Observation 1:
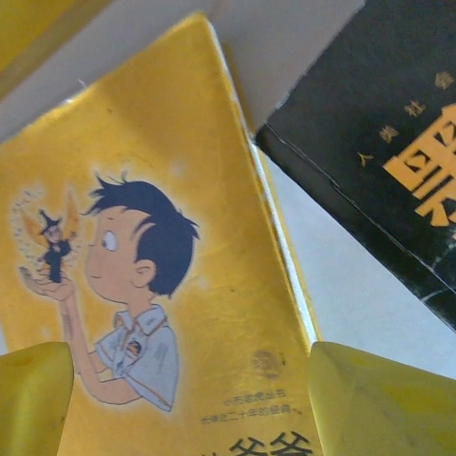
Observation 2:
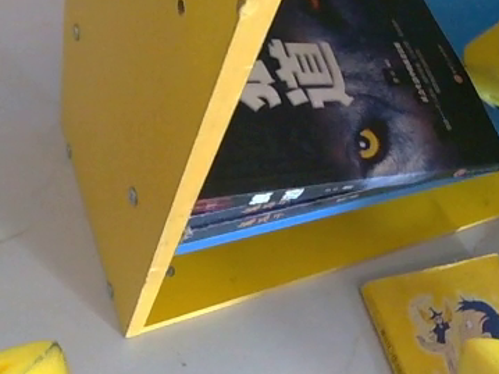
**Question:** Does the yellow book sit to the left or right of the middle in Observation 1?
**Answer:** left

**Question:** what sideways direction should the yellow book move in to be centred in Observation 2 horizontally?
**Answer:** left

